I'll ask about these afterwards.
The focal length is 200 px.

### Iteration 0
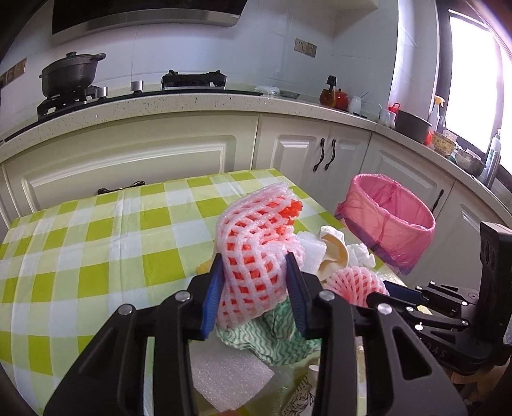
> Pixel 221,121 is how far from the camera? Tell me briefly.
Estimated at 44.1 cm.

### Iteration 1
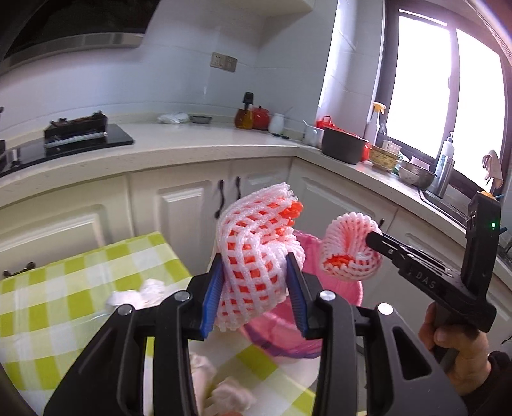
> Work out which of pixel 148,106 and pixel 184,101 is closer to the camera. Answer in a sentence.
Pixel 148,106 is nearer the lens.
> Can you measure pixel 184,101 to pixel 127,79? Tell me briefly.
roughly 34.2 cm
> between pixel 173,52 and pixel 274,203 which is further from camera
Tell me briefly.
Pixel 173,52.

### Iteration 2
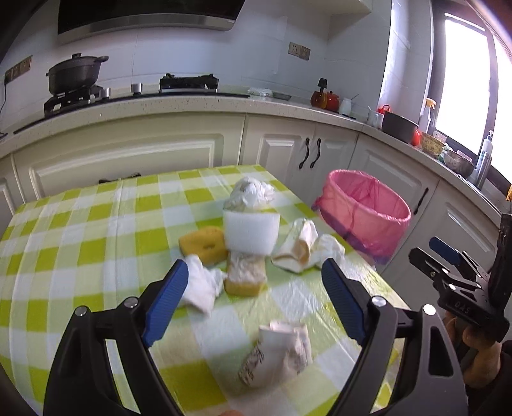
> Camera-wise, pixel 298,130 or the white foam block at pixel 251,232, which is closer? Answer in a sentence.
The white foam block at pixel 251,232 is nearer.
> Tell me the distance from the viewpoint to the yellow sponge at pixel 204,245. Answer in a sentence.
I'd estimate 26.7 cm.
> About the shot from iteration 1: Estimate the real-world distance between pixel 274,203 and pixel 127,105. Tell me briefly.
Roughly 93.7 cm in a straight line.
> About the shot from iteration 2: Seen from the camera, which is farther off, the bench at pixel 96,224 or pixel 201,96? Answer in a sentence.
Pixel 201,96 is deeper.
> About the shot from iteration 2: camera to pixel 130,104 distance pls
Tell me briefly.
About 33.7 cm.
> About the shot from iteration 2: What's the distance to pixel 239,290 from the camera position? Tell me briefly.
Depth: 23.2 cm.
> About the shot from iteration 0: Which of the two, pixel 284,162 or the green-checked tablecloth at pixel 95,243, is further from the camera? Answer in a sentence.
Pixel 284,162 is farther.
